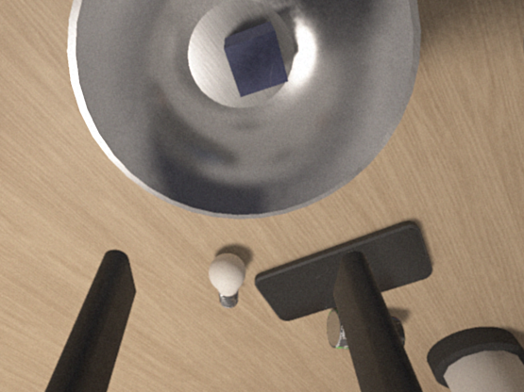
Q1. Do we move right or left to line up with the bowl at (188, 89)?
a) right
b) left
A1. b

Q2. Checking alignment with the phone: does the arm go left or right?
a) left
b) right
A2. b

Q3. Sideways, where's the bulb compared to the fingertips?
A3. 0.2 inches to the left.

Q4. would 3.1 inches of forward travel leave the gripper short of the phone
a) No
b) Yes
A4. b

